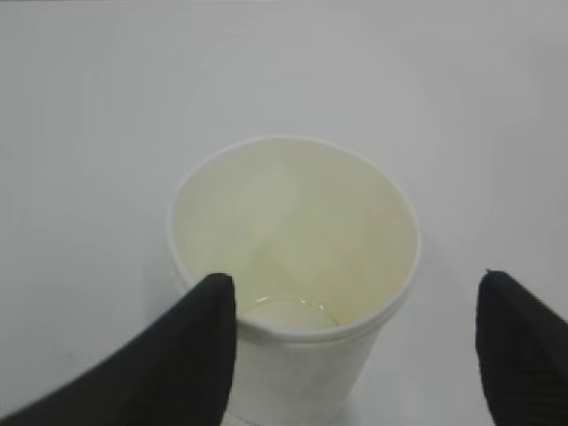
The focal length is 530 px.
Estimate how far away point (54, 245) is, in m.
0.230
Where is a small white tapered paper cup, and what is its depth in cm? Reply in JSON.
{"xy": [293, 282], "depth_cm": 21.1}
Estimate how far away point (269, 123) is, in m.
0.318
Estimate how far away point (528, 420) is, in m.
0.088
